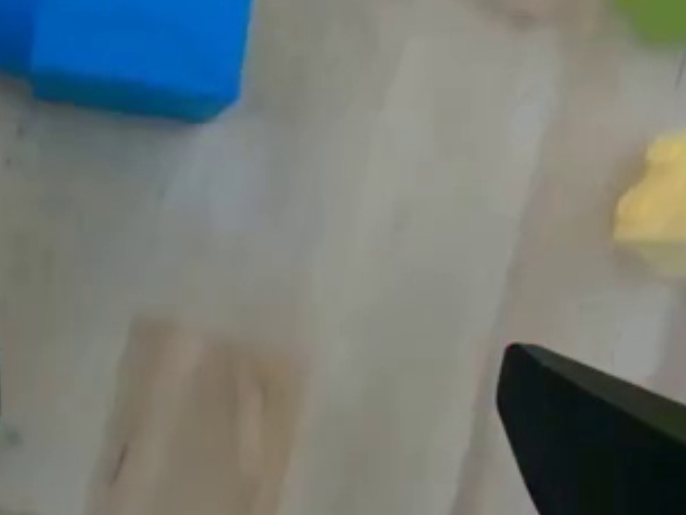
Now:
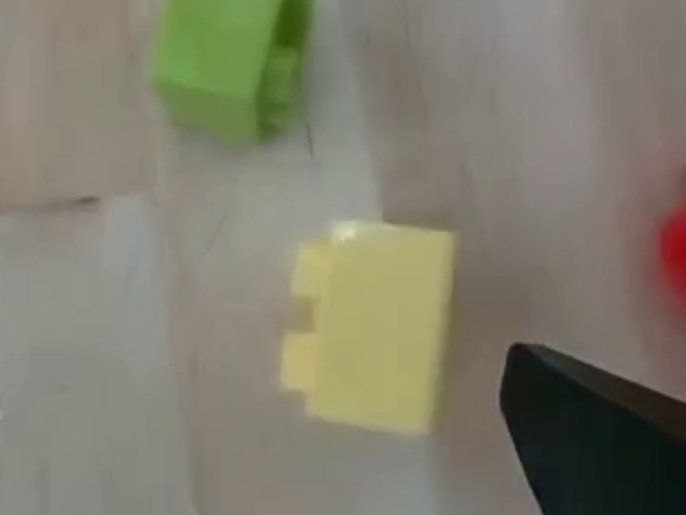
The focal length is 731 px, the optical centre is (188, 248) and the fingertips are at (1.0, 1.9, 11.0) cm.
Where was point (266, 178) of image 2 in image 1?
[649, 74]
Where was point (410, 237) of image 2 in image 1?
out of view
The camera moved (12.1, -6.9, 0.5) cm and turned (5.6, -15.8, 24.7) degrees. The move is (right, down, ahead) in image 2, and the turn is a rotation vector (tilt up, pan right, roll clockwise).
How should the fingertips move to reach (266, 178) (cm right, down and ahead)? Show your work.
Match in image 1: (649, 74)
Lens distortion: small
Without the rotation = (649, 74) rotated by (-5.6, 15.8, -24.7) degrees = (830, -141)
Parallax in x = 830 − 266 = 564 px
Pixels from centre = 830 − 188 = 642 px
Depth = (focal length × move right − pixels from centre × move ahead) ÷ parallax = (731 × 12.1 − 642 × 0.5) ÷ 564 = (8845.1 − 321) ÷ 564 = 8524.1 ÷ 564 = 15.1 cm
Right of the camera = (x − centre x) × depth ÷ focal length = (266 − 188) × 15.1 ÷ 731 = 1.6 cm
Down from the camera = (y − centre y) × depth ÷ focal length = (178 − 248) × 15.1 ÷ 731 = -1.4 cm
From the fingertips = (right, down, depth) − fingertips = (1.6, -1.4, 15.1) − (1.0, 1.9, 11.0) = (0.6, -3.3, 4.1) cm
Between the fingers? no
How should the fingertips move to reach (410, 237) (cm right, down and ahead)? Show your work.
Match in image 1: out of view, so can't triangulate
Depth by eye ≈ 11.4 cm
Right of the camera = (x − centre x) × depth ÷ focal length = (410 − 188) × 11.4 ÷ 731 = 3.5 cm
Down from the camera = (y − centre y) × depth ÷ focal length = (237 − 248) × 11.4 ÷ 731 = -0.2 cm
From the fingertips = (right, down, depth) − fingertips = (3.5, -0.2, 11.4) − (1.0, 1.9, 11.0) = (2.5, -2.1, 0.4) cm
Between the fingers? maybe
